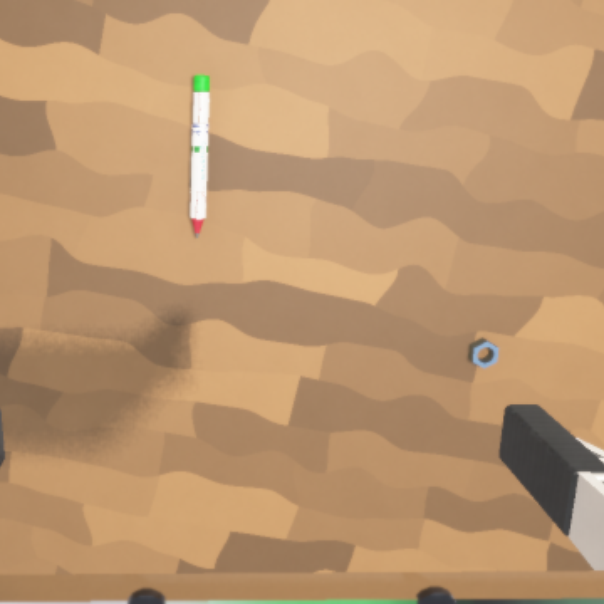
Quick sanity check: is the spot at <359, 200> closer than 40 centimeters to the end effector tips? Yes.
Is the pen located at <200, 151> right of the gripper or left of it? Easy: left.
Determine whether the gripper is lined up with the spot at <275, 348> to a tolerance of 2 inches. No.
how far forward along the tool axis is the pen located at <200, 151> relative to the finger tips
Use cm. That'd be 28.1 centimeters.
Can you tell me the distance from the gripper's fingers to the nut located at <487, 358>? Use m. About 0.348 meters straight-line.
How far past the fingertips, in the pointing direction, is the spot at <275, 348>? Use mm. 291 millimeters in the pointing direction.
